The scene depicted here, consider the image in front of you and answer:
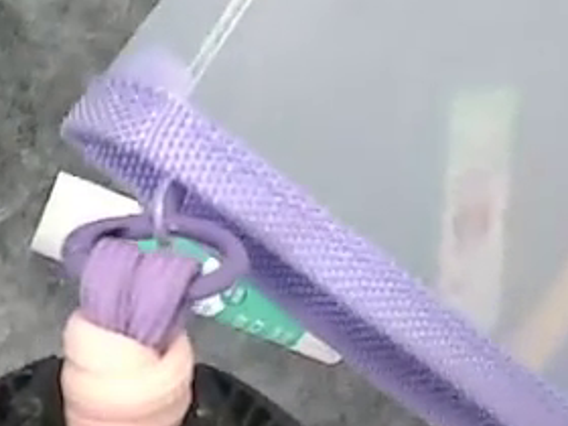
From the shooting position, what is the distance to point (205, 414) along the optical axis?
0.411 feet

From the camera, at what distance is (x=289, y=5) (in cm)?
22.8

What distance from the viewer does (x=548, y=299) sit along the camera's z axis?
0.845ft

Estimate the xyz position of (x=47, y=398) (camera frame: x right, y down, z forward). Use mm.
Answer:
(-33, 26, 124)

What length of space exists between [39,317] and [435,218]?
0.106 metres

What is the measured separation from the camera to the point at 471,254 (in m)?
0.250

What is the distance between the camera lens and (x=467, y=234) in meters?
0.249

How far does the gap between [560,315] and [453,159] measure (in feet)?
0.178

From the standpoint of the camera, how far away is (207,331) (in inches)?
9.42

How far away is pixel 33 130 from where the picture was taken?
22.1 centimetres

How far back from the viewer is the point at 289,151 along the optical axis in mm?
234

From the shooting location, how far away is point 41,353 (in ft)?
0.754

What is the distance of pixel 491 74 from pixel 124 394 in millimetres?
154

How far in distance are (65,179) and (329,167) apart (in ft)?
0.222

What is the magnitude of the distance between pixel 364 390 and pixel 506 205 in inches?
2.45

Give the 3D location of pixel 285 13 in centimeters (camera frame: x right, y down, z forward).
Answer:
(0.0, -4.9, 22.8)

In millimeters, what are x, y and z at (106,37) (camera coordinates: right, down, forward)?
(-43, -43, 221)

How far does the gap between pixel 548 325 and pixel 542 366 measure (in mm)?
11
